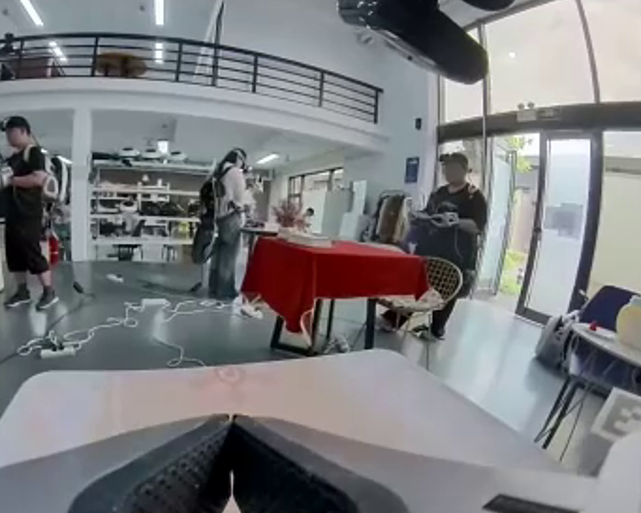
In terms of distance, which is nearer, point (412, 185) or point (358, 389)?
point (358, 389)

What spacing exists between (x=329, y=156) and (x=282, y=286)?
5.205 m

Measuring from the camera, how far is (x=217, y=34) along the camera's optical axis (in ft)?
12.836

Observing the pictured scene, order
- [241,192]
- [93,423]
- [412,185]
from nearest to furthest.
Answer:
1. [93,423]
2. [241,192]
3. [412,185]

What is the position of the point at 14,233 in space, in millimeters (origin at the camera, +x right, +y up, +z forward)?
(-2255, 223, 1349)

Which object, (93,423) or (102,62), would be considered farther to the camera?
(102,62)

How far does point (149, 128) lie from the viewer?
12.954ft

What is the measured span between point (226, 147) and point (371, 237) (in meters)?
3.238

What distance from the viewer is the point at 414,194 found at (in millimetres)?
4905

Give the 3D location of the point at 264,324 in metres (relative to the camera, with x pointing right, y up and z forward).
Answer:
(-0.435, -0.544, 2.218)

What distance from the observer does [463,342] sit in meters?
2.605

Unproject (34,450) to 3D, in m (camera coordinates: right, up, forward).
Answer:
(-0.271, -0.201, 0.153)

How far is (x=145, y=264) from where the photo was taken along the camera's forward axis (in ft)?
11.812

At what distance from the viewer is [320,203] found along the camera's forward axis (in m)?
6.028

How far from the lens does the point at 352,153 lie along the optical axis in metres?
5.744

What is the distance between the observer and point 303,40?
458.2cm

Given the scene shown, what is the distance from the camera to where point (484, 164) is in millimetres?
4237

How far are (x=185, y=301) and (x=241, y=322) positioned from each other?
2.155 ft

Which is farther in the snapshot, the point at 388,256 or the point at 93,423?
the point at 388,256

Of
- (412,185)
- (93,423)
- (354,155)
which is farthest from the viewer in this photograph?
(354,155)

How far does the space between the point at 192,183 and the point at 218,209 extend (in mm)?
2146

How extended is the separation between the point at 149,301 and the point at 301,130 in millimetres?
3722

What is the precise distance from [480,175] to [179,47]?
193.62 inches
